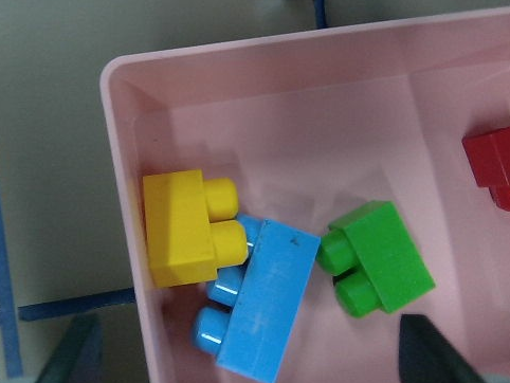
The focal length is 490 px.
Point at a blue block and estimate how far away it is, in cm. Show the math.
Pixel: (249, 335)
Edge pixels: (229, 370), (278, 222)
Span in pixels = √((278 - 229)² + (370 - 222)²) = 156 px
True span ≈ 9.4 cm
Depth = focal length × true span / span in pixels = 490 × 9.4 / 156 = 29.5 cm
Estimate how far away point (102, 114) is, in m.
0.34
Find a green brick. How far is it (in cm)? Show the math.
Pixel: (368, 249)
Edge pixels: (343, 277), (411, 241)
Span in pixels = √((411 - 343)² + (277 - 241)²) = 77 px
True span ≈ 5.1 cm
Depth = focal length × true span / span in pixels = 490 × 5.1 / 77 = 32.5 cm
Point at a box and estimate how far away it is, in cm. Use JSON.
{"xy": [324, 122], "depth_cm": 35.4}
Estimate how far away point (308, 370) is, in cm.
33.6
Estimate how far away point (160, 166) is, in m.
0.34
